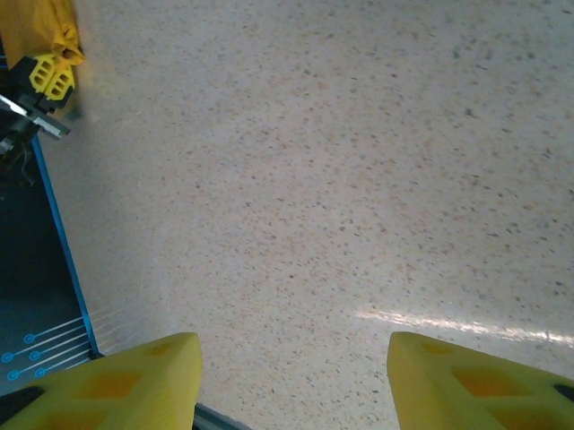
The z-distance from the camera to point (x=28, y=285) is 685 millimetres.
The image puts point (x=139, y=305) at a depth of 514 millimetres.
Of point (x=4, y=233) and point (x=482, y=17), the camera is closer to point (x=482, y=17).
Point (x=205, y=364) and point (x=558, y=232) are 387 millimetres apart.
